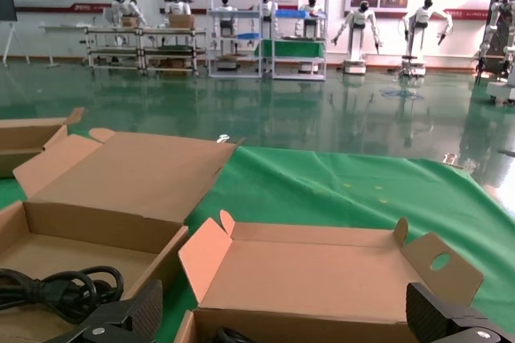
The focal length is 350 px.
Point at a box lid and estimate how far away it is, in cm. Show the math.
Location: (156, 177)
Edge pixels: (28, 160), (212, 183)
Apparent size = sqrt((212 - 28)**2 + (183 - 160)**2) = 185 px
Physical size ~ 28.3 cm
Depth = focal length * physical size / apparent size = 350 * 28.3 / 185 = 53.5 cm
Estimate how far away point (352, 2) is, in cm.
577.5
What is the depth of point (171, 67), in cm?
614.2
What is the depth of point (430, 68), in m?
5.987
